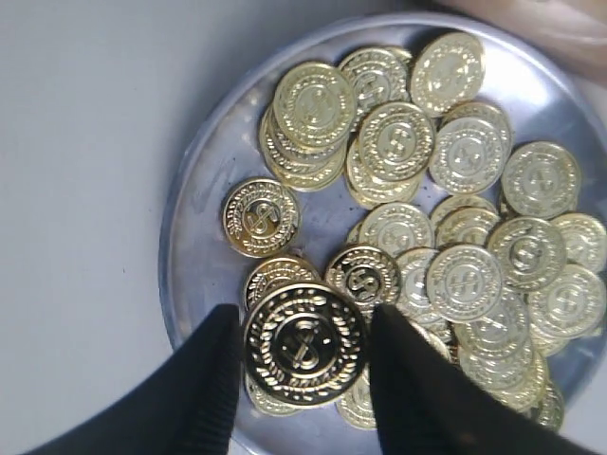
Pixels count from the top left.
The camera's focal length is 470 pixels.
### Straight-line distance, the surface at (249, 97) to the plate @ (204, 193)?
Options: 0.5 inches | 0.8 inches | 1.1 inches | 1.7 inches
1.7 inches

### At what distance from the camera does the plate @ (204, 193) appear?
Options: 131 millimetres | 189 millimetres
189 millimetres

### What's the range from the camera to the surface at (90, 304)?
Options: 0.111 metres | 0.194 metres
0.194 metres

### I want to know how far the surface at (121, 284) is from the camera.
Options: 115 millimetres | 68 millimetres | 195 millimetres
195 millimetres

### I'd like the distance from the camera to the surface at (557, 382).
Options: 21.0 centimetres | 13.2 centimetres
21.0 centimetres

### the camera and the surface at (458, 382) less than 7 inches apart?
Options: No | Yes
Yes

